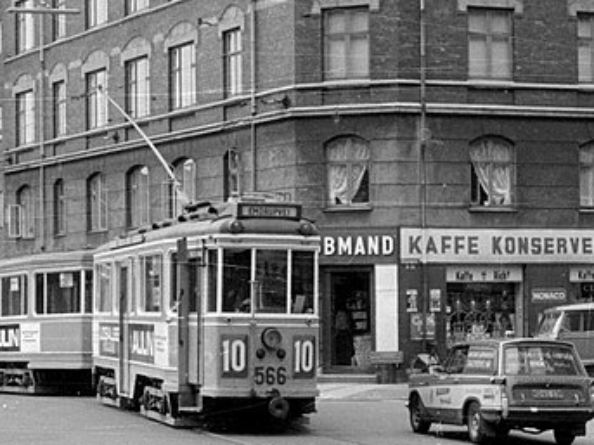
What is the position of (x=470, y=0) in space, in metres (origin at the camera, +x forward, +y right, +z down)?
(41.85, 4.79, -6.15)

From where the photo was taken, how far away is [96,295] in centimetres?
3318

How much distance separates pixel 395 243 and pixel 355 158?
8.77 ft

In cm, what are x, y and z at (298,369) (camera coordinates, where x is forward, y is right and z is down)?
(2454, 3, 238)

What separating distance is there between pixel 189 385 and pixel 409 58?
18557 millimetres

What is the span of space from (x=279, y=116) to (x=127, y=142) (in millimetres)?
10040

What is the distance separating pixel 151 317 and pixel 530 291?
17377 millimetres

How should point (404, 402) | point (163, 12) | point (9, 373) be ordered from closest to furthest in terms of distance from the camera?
point (404, 402)
point (9, 373)
point (163, 12)

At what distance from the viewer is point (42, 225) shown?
57447 mm

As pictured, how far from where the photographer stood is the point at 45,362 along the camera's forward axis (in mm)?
37846

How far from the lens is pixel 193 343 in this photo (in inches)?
974

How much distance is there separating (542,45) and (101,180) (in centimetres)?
1797

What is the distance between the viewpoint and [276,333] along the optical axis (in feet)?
79.3

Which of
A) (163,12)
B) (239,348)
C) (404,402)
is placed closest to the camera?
(239,348)

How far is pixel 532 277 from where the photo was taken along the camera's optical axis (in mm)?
42284

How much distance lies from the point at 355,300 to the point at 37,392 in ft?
29.4

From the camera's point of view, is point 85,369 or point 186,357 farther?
point 85,369

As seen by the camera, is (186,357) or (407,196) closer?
(186,357)

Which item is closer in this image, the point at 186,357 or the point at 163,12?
the point at 186,357

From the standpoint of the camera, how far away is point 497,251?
137 feet

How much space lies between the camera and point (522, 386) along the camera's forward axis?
21.9m

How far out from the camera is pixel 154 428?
25527 mm

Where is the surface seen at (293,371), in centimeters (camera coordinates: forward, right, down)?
(2449, -5, 240)
